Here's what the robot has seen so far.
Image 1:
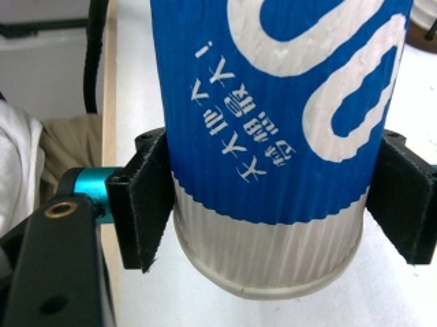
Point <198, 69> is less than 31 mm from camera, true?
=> No.
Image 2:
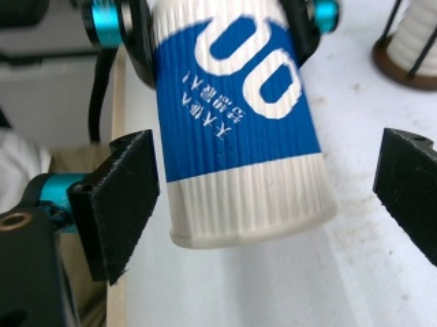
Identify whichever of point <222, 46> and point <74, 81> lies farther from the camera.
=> point <74, 81>
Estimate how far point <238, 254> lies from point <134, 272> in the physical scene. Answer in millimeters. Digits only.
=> 77
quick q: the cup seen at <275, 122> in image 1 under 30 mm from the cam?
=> No.
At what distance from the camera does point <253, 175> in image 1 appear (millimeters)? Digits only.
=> 73
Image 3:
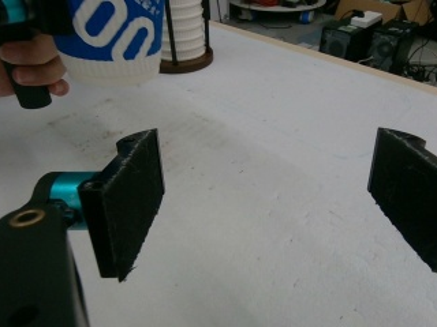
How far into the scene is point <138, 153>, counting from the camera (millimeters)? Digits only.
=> 93
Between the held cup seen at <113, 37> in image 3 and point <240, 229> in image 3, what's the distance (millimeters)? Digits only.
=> 148
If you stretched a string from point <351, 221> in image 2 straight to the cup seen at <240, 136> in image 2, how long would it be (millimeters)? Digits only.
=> 174
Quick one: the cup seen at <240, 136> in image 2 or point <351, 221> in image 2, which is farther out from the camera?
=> point <351, 221> in image 2
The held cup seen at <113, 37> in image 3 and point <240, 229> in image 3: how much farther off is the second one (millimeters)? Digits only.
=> 58
